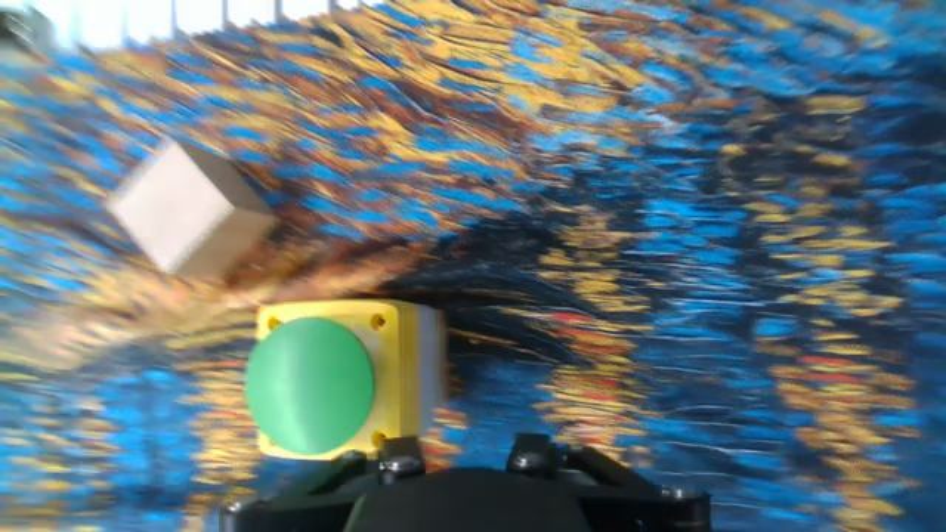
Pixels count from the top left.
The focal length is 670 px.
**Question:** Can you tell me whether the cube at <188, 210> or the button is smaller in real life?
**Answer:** The button

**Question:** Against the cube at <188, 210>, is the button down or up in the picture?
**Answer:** Down

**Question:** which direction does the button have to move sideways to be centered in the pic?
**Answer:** Right

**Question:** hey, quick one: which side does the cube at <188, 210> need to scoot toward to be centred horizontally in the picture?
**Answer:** Right

